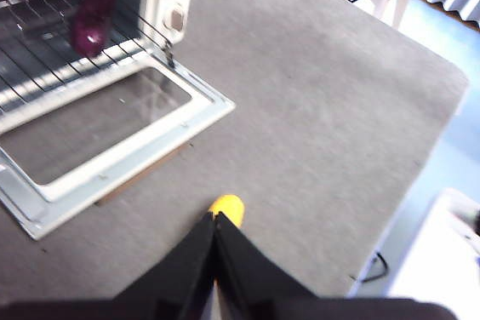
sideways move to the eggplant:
left 5.6 inches
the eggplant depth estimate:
18.0 inches
